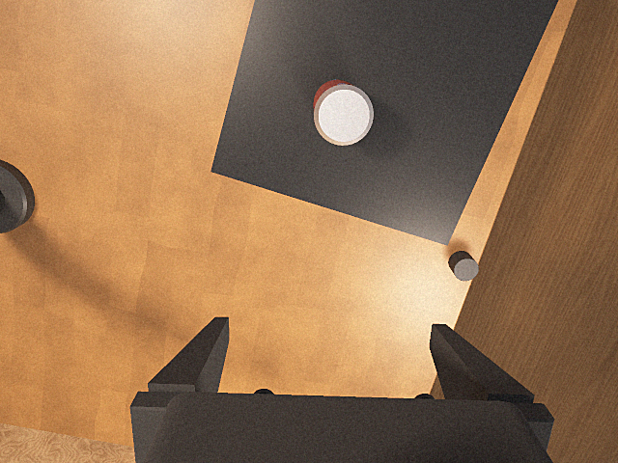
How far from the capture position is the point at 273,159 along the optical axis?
56.6 centimetres

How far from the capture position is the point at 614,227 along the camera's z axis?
4.786ft

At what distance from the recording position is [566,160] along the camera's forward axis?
1.391 m

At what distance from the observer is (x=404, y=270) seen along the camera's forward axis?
614 mm

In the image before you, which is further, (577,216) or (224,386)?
(577,216)

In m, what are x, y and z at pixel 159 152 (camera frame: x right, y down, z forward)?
(-0.177, -0.094, 0.564)

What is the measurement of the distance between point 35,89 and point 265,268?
0.339m

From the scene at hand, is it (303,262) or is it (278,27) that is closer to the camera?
(278,27)

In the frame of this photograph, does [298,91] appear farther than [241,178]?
No

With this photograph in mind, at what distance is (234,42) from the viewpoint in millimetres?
523

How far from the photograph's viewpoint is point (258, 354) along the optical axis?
658 mm

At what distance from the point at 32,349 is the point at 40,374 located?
0.136 feet

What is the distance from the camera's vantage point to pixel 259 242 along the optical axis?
602 mm

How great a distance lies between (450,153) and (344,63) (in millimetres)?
163

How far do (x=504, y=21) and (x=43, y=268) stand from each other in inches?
24.75

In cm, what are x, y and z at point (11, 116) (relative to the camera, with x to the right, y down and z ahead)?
(-34.6, -13.4, 55.1)

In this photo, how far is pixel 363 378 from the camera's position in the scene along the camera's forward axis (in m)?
0.670
